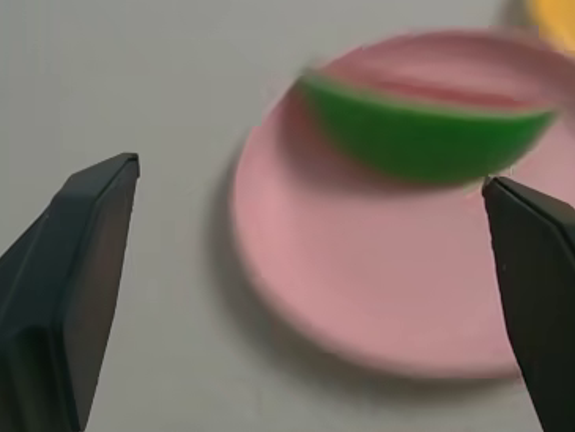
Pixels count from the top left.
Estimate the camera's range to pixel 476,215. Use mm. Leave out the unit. 287
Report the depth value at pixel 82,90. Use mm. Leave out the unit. 419
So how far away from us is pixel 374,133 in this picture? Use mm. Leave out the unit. 296
